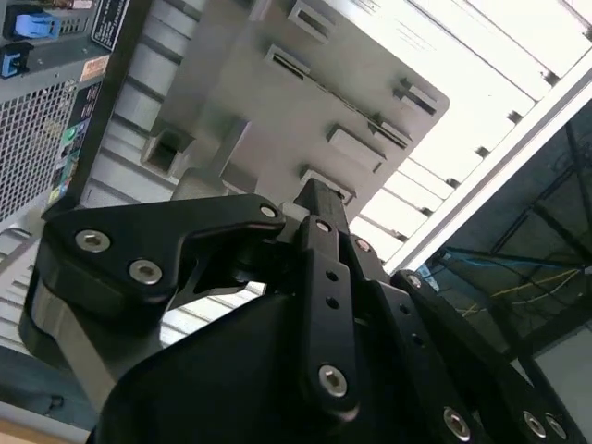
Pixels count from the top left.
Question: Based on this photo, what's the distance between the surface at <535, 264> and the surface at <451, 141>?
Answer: roughly 116.4 cm

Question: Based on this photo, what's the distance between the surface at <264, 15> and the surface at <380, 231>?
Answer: roughly 24.0 cm

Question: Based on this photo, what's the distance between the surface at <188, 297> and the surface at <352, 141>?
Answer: roughly 25.9 cm

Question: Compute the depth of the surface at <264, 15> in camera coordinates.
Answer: roughly 28.9 cm

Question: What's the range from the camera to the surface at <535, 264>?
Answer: roughly 125.9 cm

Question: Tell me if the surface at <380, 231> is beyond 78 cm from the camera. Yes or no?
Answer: no

